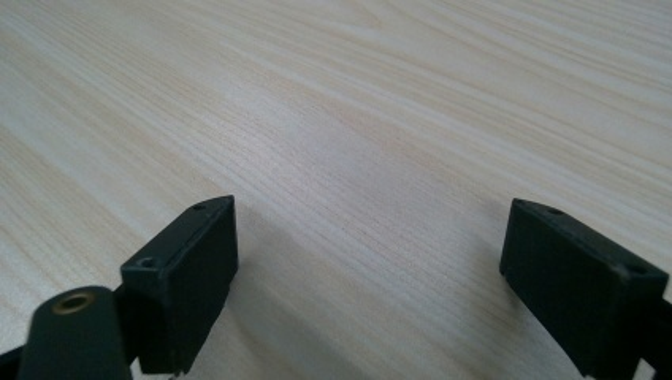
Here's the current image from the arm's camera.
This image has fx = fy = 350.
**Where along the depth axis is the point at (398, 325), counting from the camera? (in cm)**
approx. 9.5 cm

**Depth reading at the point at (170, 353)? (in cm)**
approx. 5.6 cm

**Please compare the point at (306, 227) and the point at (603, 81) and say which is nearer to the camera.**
the point at (306, 227)

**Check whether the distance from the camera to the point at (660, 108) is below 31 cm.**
yep

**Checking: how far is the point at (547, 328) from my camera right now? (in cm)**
approx. 7.4 cm

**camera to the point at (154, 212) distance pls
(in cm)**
approx. 11.2 cm

